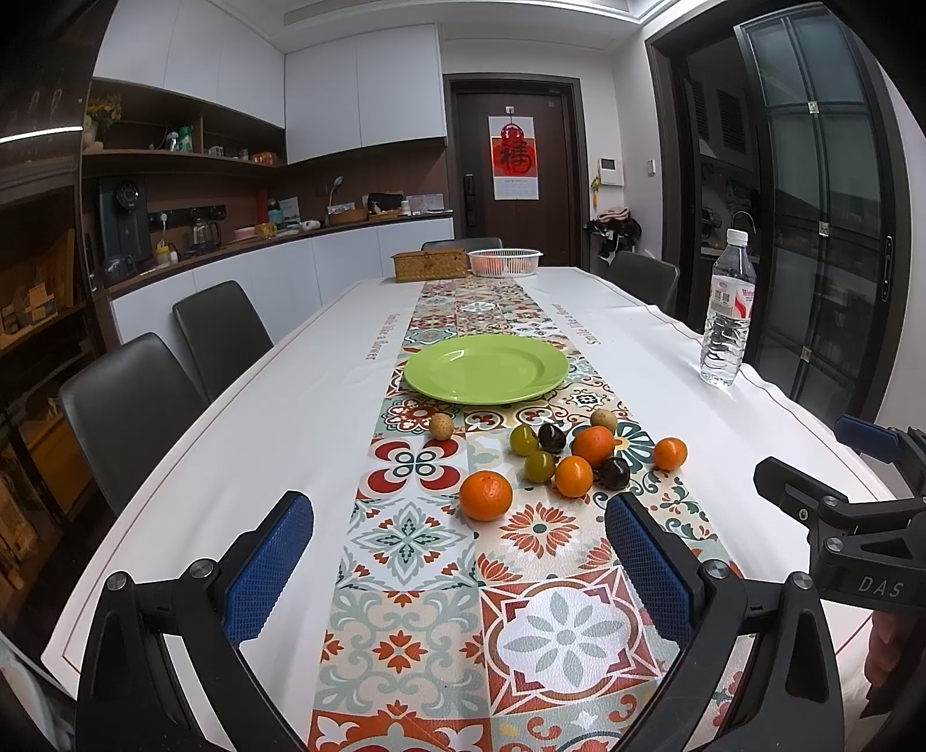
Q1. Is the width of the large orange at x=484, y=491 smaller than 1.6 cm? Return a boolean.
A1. false

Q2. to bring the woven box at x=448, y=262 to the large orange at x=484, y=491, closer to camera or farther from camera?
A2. closer

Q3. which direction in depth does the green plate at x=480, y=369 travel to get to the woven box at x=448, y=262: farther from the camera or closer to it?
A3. farther

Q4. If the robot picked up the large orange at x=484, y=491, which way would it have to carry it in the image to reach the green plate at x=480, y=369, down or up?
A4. up

